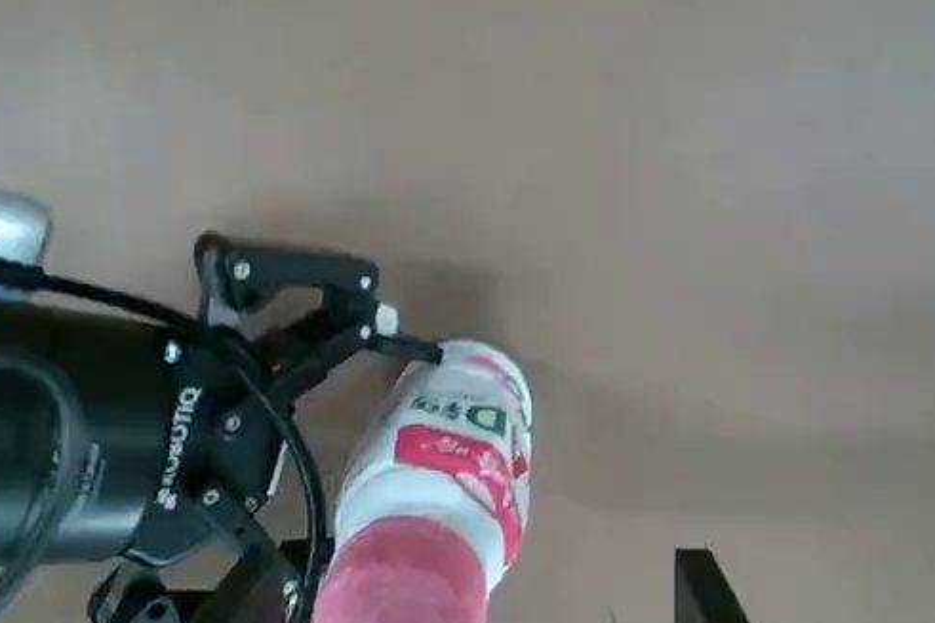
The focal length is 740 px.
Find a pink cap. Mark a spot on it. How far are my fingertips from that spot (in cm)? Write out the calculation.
Where the fingertips would meet: pixel (483, 562), depth ≈ 15.6 cm
Pink cap: pixel (402, 606), depth ≈ 17.3 cm
Ahead = object depth - fingertip depth = 17.3 - 15.6 = 1.7 cm
Right of the fingertips ≈ -2.0 cm
Down from the fingertips ≈ 1.7 cm
Straight-line distance = √(ahead² + right² + down²) = √(1.7² + (-2.0)² + 1.7²) = 3.1 cm
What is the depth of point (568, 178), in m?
0.355
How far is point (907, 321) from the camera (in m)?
0.359
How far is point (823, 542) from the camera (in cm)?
37.2
